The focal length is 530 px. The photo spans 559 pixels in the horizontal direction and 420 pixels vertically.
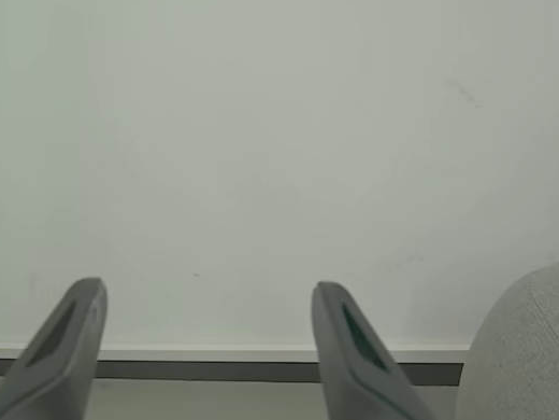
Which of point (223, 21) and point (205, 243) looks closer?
point (223, 21)

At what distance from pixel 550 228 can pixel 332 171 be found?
0.278 meters

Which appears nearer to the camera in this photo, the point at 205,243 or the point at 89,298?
the point at 89,298

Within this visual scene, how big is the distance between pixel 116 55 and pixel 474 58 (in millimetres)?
418

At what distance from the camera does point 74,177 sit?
28.42 inches

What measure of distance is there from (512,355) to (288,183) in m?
0.362

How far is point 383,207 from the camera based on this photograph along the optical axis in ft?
2.297

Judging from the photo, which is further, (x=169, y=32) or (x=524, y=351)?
(x=169, y=32)

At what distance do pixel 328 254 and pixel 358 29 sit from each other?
0.284 meters

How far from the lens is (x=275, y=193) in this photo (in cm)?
70.6

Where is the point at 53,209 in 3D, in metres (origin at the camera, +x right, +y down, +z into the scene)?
(-0.331, -0.002, 0.744)

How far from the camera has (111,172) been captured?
0.715 m

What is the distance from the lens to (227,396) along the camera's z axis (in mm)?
798

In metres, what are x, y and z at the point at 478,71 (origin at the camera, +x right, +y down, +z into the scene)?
(0.219, -0.152, 0.631)

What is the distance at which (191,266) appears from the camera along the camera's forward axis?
760 mm

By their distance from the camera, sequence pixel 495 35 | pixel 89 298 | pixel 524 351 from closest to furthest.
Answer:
pixel 89 298, pixel 524 351, pixel 495 35

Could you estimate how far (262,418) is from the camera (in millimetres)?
754

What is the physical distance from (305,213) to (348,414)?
629 mm

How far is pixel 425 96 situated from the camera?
2.121ft

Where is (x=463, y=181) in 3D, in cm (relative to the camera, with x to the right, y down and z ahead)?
(22.2, -3.3, 68.0)

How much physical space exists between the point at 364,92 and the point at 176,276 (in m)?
0.363

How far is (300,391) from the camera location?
0.803 metres

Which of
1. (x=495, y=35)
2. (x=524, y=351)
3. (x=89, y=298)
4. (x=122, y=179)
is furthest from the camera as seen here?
(x=122, y=179)
